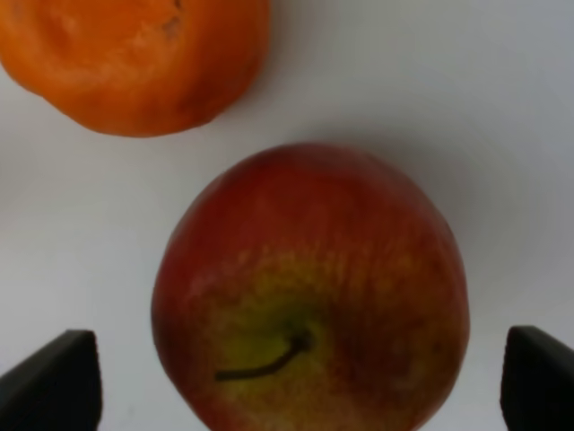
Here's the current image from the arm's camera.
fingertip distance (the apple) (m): 0.013
